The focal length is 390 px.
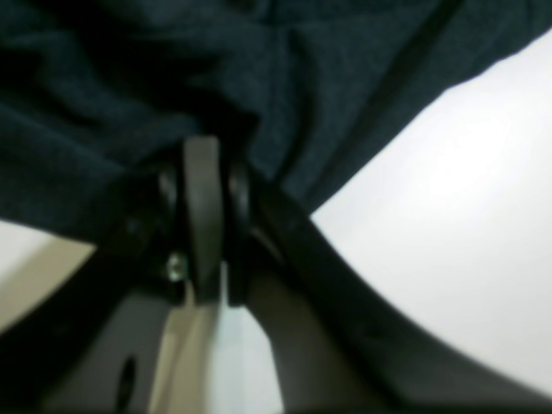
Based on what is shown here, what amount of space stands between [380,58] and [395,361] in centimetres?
9.4

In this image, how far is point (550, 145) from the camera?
0.427ft

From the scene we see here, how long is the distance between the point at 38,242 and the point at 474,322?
0.128 m

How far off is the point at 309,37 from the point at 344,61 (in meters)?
0.012

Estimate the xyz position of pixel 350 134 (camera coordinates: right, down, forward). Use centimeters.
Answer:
(2.1, -2.1, 11.9)

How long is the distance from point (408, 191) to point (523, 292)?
0.045 metres

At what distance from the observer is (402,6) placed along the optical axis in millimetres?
123

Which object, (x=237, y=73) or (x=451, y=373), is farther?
(x=237, y=73)

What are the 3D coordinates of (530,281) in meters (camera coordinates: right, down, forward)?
(0.074, 0.022, 0.128)

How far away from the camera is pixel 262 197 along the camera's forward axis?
0.090 meters

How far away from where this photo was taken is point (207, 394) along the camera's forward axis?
0.368 feet

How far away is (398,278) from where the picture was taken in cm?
12.2

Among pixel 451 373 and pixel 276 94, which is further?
pixel 276 94

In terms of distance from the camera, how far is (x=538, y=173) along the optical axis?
5.07 inches

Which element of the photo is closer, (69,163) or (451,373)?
(451,373)

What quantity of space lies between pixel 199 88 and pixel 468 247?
3.58 inches

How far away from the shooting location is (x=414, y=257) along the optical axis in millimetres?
123

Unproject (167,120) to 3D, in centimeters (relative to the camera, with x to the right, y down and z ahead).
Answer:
(-3.1, -2.5, 10.8)

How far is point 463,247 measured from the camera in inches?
4.92

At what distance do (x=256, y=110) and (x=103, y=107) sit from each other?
0.044 meters

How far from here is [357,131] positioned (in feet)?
0.391
